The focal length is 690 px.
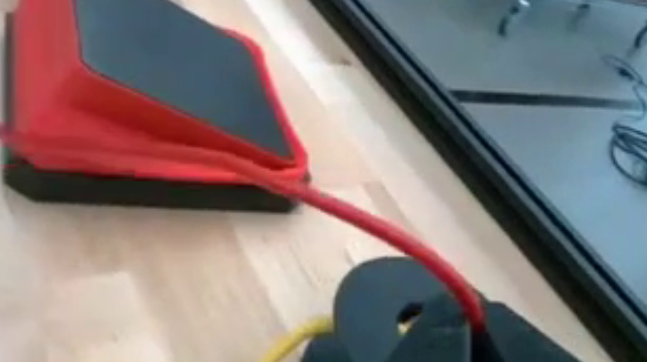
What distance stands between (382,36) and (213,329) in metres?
0.248

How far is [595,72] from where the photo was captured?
2915mm

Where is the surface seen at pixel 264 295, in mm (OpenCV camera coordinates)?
(-21, 42, 251)

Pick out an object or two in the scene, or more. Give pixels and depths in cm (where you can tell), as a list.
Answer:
- red wedge [142,89]: 24.8 cm
- red cord [374,228]

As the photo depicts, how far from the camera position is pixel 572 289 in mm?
308

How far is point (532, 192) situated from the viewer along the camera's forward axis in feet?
1.105

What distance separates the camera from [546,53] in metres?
2.872

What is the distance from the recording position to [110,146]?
249 millimetres

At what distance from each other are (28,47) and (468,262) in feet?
0.661

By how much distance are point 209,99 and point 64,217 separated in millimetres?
70

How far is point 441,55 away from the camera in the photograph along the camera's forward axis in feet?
7.991

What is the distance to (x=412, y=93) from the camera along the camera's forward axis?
0.399 meters

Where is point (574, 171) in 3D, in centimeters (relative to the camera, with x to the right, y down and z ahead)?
(80.5, -3.1, 211.3)

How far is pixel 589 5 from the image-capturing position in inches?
143.49

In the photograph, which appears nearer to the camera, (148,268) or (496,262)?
(148,268)

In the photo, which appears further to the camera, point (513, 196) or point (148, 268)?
point (513, 196)

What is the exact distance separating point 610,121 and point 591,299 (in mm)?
2474

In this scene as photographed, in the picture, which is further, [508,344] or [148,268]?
[148,268]
